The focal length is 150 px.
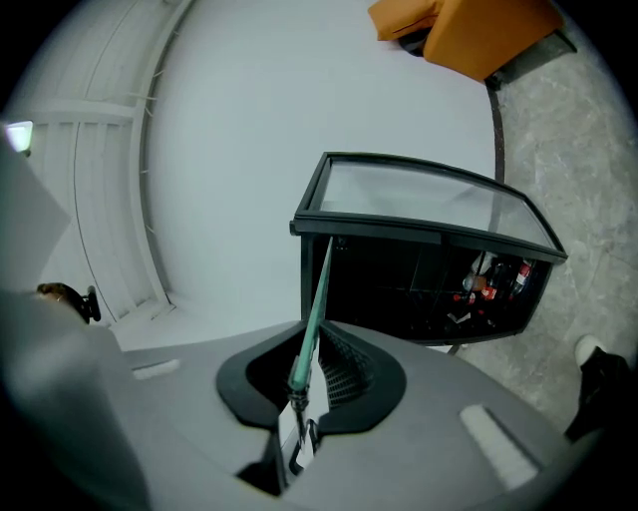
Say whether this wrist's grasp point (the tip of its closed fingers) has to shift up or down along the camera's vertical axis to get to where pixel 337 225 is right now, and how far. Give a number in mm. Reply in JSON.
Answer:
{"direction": "up", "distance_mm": 108}

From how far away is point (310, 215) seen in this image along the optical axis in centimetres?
30.4

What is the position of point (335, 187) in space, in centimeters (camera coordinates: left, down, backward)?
(-4.9, -19.0, -42.0)

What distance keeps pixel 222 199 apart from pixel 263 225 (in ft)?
1.104

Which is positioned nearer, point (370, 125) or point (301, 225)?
point (301, 225)

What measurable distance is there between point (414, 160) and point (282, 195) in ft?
2.045

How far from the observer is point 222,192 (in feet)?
2.654

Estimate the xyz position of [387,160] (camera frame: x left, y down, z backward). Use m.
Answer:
(-0.250, -0.336, -0.474)

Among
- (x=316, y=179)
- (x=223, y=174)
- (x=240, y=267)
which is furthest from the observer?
(x=240, y=267)

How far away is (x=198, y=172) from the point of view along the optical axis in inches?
31.32

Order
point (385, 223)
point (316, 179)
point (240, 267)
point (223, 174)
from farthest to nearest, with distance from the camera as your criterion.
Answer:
point (240, 267)
point (223, 174)
point (316, 179)
point (385, 223)

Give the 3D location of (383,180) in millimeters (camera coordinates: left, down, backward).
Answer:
(-210, -234, -442)

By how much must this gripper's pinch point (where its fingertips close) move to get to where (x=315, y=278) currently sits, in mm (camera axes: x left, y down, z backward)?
(3, 25, -322)

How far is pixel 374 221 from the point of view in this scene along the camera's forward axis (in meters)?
0.285

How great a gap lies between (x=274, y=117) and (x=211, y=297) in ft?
4.660

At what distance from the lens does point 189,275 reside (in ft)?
3.679

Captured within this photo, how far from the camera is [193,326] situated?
109.8cm

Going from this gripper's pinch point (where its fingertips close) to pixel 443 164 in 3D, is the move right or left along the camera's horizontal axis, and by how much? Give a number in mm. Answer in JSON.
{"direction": "right", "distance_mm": 482}

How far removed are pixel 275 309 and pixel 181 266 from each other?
1.009m

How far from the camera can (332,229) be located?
30.7 centimetres

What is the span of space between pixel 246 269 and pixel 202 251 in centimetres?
42.6

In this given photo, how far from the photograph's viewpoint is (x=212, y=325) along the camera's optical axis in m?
1.145

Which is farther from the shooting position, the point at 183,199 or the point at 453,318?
the point at 183,199

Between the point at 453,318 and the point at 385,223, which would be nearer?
the point at 385,223

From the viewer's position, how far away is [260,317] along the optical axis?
1.079 meters

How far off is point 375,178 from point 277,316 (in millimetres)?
1051

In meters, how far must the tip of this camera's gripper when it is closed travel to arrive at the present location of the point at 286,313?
1.009
